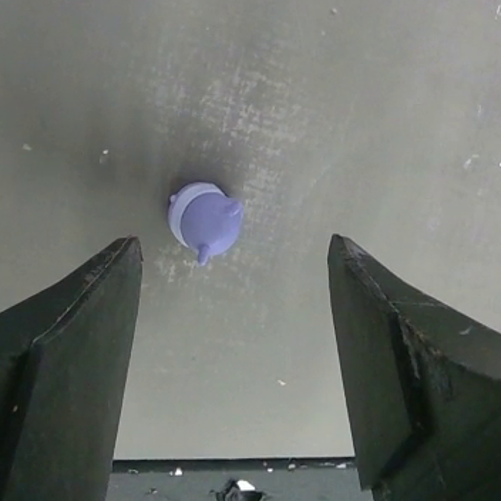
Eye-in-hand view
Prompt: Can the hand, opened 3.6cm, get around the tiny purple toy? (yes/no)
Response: yes

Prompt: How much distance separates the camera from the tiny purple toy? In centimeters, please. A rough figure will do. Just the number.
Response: 16

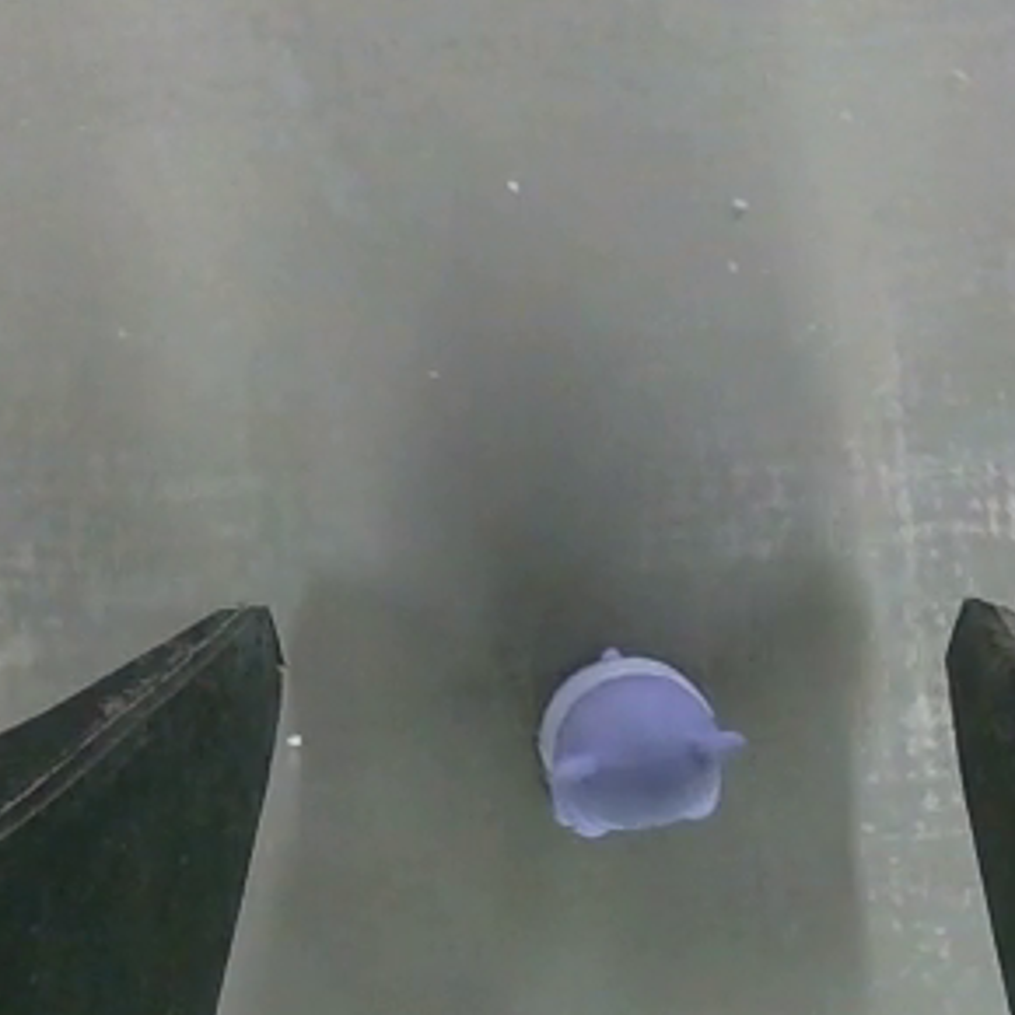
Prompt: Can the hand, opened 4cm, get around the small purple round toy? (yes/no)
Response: yes

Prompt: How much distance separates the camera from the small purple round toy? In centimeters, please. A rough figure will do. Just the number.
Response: 15

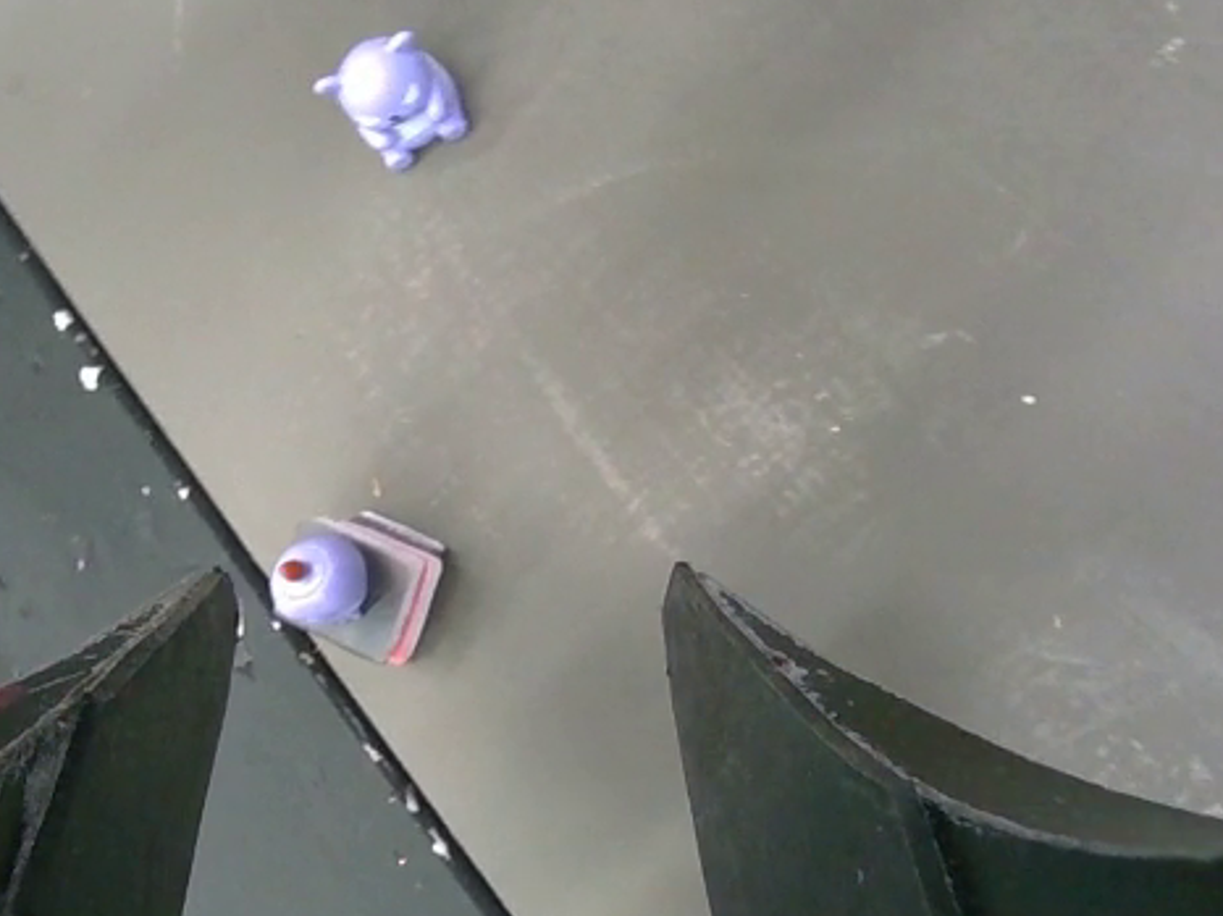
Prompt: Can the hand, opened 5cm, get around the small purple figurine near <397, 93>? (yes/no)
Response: yes

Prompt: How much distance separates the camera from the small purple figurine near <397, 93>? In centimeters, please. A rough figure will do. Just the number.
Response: 19

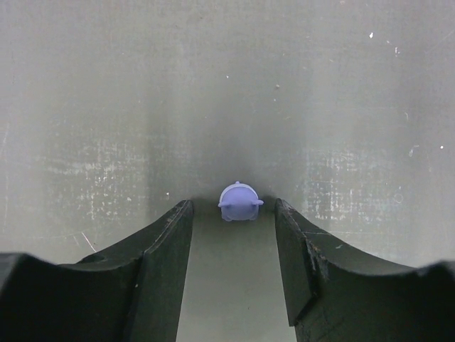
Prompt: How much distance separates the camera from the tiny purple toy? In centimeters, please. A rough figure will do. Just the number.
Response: 14

